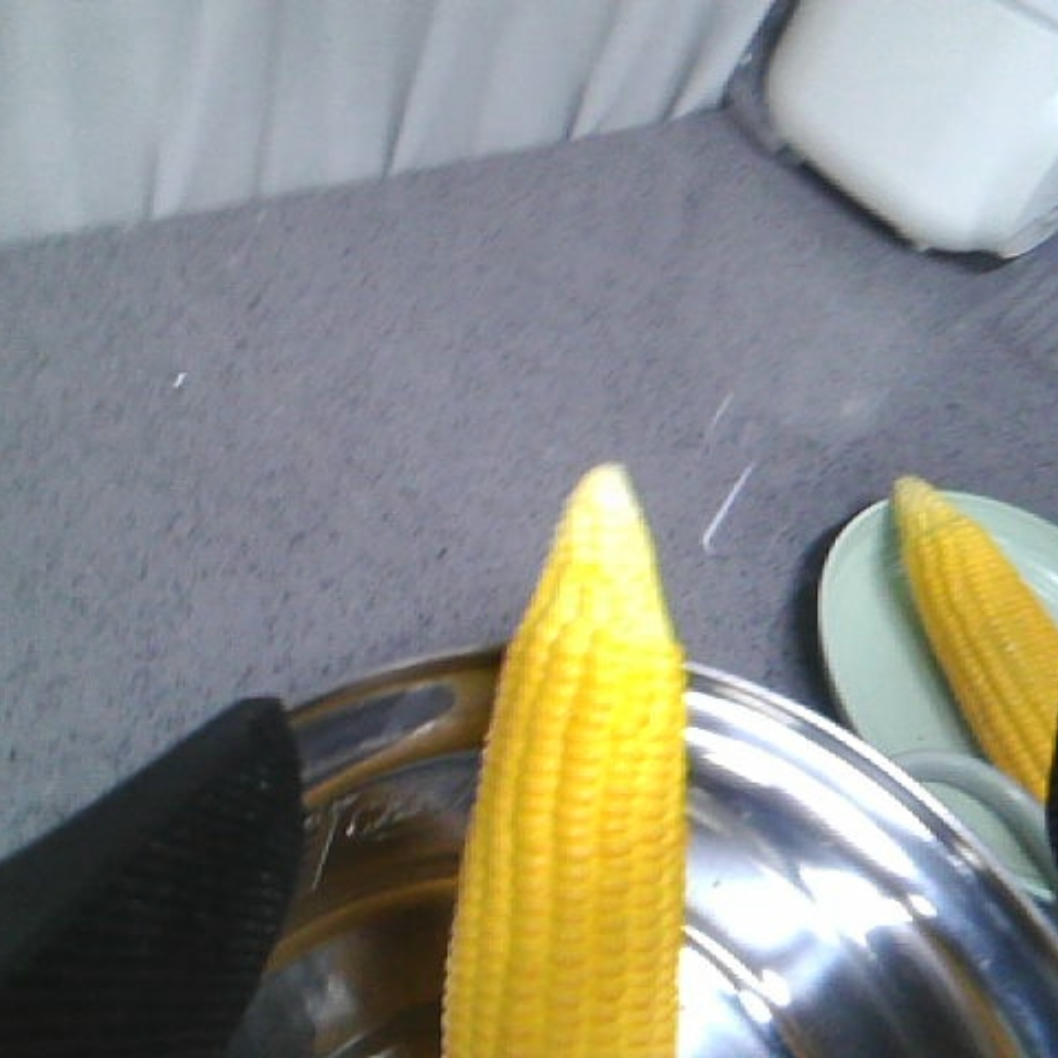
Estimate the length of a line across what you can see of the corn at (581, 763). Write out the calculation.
Actual size ≈ 4.0 cm
Edge pixels: (485, 759), (683, 769)
Apparent size = sqrt((683 - 485)^2 + (769 - 759)^2) = 198 px
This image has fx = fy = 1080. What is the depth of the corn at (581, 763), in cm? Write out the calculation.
Depth = focal length * actual size / apparent size = 1080 * 4.0 / 198 = 21.8 cm
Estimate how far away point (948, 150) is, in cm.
63.8
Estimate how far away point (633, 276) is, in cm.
57.5
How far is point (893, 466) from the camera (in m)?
0.552
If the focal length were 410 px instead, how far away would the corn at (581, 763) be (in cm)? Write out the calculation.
Depth = focal length * actual size / apparent size = 410 * 4.0 / 198 = 8.3 cm
